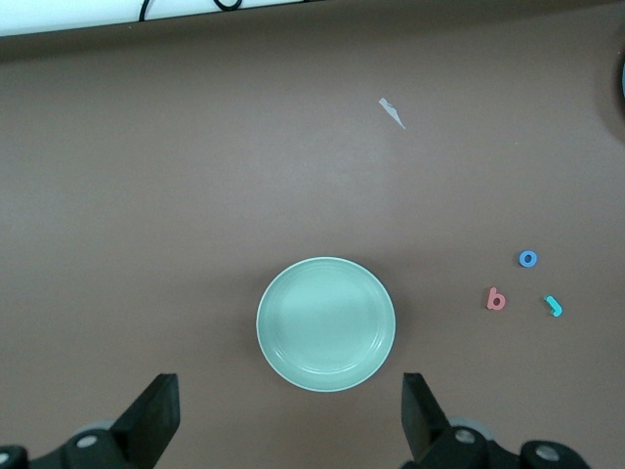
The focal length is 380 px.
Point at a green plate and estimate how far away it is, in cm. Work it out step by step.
Location: (326, 315)
Endpoints: (257, 324), (395, 324)
Size in pixels = 395 - 257 = 138 px
True size ≈ 19.7 cm
Depth = focal length · true size / size in pixels = 380 · 19.7 / 138 = 54.2 cm
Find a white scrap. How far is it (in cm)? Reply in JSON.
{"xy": [383, 102], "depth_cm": 53.6}
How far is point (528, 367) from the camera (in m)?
0.56
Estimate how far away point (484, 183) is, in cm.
54.3
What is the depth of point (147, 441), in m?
0.12
